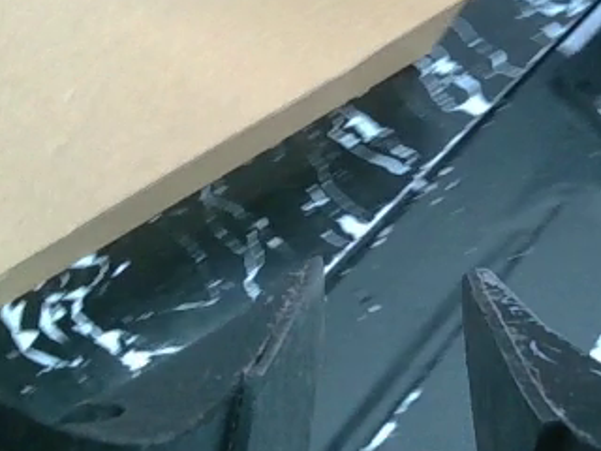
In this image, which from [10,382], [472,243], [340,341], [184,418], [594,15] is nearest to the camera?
[184,418]

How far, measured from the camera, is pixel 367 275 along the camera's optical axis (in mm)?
346

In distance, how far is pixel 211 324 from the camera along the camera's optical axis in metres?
0.328

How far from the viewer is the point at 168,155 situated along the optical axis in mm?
192

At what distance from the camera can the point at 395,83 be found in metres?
0.391

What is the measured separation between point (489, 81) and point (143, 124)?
25.8 cm

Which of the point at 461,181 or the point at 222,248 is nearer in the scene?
the point at 222,248

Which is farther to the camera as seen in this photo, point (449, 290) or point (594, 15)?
point (594, 15)

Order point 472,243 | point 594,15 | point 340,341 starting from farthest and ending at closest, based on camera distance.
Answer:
point 594,15 > point 472,243 > point 340,341

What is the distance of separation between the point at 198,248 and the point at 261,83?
0.146 meters

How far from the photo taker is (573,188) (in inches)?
15.16

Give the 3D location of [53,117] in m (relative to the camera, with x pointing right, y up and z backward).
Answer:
(-0.064, 0.029, -0.202)

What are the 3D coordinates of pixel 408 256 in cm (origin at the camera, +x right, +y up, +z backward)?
(5.3, -1.5, -35.3)

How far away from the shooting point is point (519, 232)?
368mm

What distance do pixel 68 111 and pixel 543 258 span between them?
251 millimetres

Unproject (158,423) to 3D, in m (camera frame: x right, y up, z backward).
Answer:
(-0.014, -0.019, -0.075)

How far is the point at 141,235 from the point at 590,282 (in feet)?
0.730

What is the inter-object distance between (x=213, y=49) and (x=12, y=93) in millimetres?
55

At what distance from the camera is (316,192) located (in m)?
0.359

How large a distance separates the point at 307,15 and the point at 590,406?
0.170 m

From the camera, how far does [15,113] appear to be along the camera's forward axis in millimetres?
203

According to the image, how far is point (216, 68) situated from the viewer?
21.0 centimetres

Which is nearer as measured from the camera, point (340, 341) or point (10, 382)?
point (10, 382)
